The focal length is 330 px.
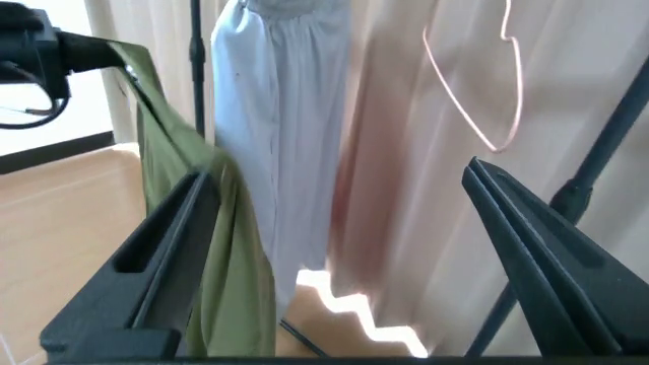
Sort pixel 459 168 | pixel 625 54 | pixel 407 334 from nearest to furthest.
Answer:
pixel 625 54 → pixel 459 168 → pixel 407 334

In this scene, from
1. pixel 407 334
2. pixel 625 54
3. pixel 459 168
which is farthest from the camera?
pixel 407 334

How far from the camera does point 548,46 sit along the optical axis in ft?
1.595

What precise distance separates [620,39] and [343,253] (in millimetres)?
723

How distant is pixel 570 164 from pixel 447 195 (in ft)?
0.709

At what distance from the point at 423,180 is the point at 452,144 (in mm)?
104

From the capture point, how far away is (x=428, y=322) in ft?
2.840

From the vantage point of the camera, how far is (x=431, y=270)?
0.787m

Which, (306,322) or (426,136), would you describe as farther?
(306,322)

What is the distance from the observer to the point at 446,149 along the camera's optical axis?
639mm

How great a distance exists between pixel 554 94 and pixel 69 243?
57.92 inches

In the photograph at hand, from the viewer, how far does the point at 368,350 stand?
91.9 cm

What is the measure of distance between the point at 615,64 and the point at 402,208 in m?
0.441

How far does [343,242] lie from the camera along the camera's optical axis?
0.915 m

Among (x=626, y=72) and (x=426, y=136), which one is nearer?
(x=626, y=72)

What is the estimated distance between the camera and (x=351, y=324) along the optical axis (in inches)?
38.30

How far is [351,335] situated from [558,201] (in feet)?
2.440

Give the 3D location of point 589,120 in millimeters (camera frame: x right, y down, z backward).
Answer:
(407, -96, -496)

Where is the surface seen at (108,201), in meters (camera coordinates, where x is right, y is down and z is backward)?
(-0.892, 0.077, -1.338)

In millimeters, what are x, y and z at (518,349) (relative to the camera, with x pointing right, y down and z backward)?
(434, 374, -721)

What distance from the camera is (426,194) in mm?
705

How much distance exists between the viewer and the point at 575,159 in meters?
0.528
